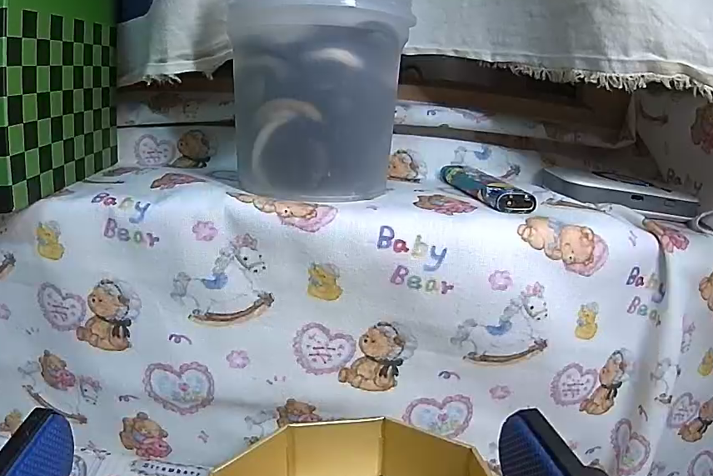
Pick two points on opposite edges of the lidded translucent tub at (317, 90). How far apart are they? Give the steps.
Real size ≈ 7.7 cm
Edges: (234, 86), (397, 86)
Size in pixels = 397 − 234 = 163 px
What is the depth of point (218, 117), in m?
0.314
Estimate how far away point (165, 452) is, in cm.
26.2
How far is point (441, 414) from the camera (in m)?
0.243
